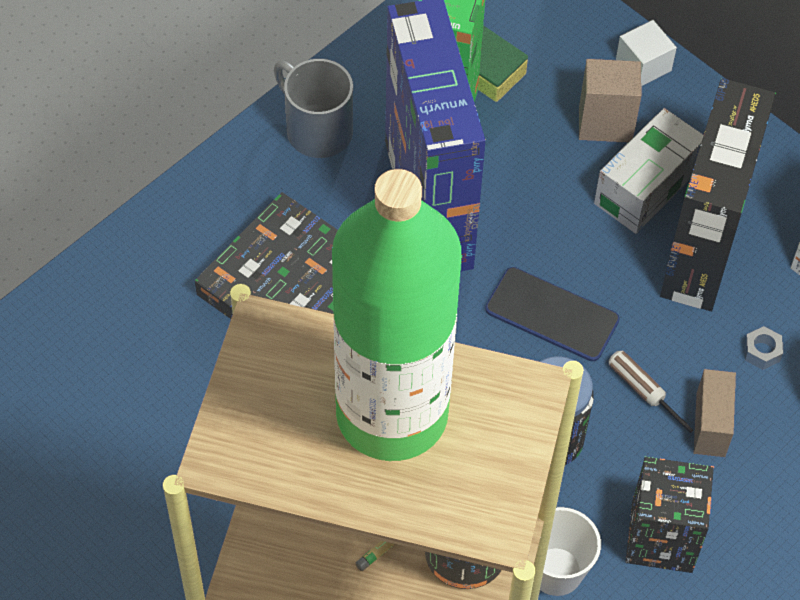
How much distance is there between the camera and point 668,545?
6.687ft

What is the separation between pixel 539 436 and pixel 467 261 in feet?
2.376

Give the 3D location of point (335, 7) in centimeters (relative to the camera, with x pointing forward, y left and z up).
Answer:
(354.4, 11.4, 51.9)

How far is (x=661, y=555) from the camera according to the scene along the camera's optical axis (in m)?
2.062

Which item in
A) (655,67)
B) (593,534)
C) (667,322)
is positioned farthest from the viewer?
(655,67)

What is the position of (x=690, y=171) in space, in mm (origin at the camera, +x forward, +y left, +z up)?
(2321, -337, 149)

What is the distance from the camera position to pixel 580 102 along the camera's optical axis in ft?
7.785

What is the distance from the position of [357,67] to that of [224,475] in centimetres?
98.6

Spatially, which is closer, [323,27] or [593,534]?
[593,534]

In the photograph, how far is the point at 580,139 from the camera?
2.365 m

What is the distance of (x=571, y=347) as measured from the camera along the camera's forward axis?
2.214 m

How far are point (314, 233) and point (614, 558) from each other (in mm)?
499

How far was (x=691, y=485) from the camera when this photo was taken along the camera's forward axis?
2013 millimetres

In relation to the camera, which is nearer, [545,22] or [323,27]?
[545,22]

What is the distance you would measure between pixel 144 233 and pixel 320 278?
8.68 inches

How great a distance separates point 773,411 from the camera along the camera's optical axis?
86.10 inches

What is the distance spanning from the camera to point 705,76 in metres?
2.417
